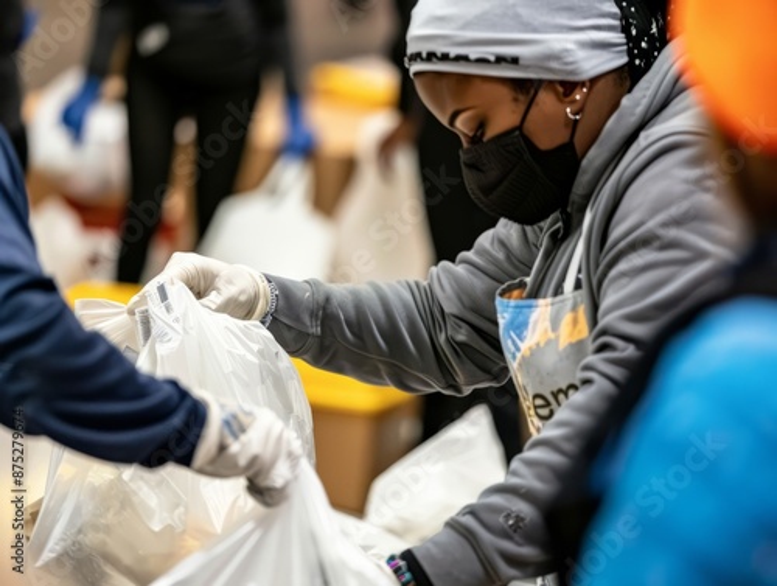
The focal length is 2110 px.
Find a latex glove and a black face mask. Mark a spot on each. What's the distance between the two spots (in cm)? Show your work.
Latex glove: at (215, 285), depth ≈ 259.7 cm
Black face mask: at (519, 174), depth ≈ 244.9 cm
Gap in the image plane ≈ 38.8 cm
Depth gap = 259.7 - 244.9 = 14.8 cm
Total distance = √(gap in the image plane² + depth gap²) = √(38.8² + 14.8²) = 41.5 cm
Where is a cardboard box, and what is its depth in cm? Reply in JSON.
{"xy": [356, 432], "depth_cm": 402.0}
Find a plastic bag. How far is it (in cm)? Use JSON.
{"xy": [163, 498], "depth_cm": 242.2}
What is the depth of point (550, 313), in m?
2.413
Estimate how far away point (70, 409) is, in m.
2.108
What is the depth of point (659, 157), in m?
2.280
